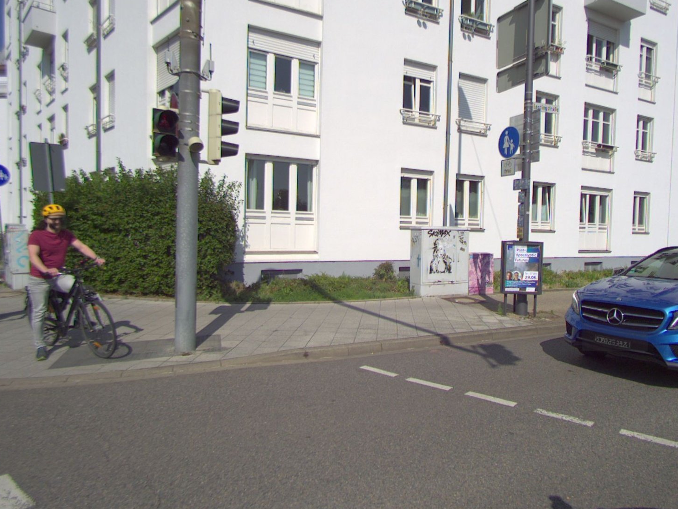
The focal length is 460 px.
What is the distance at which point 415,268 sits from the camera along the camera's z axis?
10.2 meters

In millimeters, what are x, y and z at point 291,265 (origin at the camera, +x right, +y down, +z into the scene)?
(-1126, 255, 11223)

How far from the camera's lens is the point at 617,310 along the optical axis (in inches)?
199

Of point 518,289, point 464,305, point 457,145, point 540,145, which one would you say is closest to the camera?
point 518,289

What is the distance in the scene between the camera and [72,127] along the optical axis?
60.2 ft

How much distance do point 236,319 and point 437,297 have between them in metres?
4.43

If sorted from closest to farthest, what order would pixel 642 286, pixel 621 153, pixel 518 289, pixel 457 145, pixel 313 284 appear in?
pixel 642 286, pixel 518 289, pixel 313 284, pixel 457 145, pixel 621 153

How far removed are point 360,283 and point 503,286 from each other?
136 inches

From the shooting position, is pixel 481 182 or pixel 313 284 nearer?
pixel 313 284

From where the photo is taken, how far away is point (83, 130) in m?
17.2

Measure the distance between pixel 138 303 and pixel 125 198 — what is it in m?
2.06

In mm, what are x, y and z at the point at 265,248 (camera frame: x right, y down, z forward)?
(-1734, -144, 11190)

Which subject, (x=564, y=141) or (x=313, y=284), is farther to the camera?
(x=564, y=141)

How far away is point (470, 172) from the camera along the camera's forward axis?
1328 cm

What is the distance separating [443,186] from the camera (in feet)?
42.3

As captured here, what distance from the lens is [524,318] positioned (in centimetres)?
800

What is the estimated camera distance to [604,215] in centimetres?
1663

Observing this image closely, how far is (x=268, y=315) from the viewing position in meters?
7.89

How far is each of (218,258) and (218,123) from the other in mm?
3997

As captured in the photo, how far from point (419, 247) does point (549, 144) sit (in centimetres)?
760

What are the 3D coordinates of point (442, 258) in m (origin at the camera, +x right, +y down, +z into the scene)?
(2.32, 0.09, 10.18)

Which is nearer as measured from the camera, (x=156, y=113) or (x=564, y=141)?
(x=156, y=113)

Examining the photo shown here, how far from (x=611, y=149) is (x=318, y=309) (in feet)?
44.7
